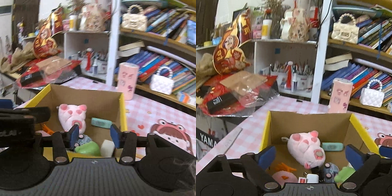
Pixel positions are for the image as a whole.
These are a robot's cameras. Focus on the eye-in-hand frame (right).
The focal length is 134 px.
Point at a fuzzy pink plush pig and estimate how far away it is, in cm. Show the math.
Position in the image: (306, 148)
Edges: (291, 155), (320, 145)
Size in the image = √((320 − 291)² + (155 − 145)²) = 31 px
Actual size ≈ 7.7 cm
Depth = focal length × actual size / size in the image = 134 × 7.7 / 31 = 33.3 cm
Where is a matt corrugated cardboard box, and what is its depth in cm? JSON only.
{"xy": [311, 123], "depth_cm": 37.2}
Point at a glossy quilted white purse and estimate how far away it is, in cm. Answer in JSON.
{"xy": [372, 97], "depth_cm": 63.1}
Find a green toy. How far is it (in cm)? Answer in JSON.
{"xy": [344, 174], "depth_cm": 24.7}
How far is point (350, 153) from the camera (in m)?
0.131
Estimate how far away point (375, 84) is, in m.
0.639
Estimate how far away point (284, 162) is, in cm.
33.9
